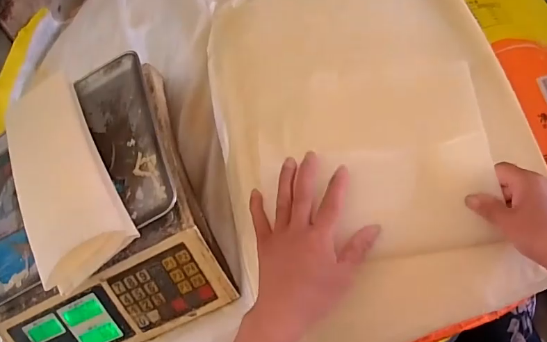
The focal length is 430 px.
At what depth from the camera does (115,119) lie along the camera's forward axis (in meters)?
0.49

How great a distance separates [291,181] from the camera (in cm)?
41.6

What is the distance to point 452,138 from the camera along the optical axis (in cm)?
41.4

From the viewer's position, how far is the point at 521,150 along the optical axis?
393mm

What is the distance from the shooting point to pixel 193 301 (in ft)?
1.52

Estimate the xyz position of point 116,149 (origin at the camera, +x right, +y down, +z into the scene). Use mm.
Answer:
(-186, -24, 480)

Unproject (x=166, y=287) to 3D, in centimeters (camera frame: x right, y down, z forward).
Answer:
(-12.2, 12.6, 45.3)

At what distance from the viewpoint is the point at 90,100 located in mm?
517

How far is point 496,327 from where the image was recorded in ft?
1.49

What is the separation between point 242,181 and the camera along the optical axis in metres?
0.48

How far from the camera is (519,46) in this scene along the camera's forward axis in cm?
48.2

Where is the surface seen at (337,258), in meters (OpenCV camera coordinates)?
(0.054, 0.076, 0.365)
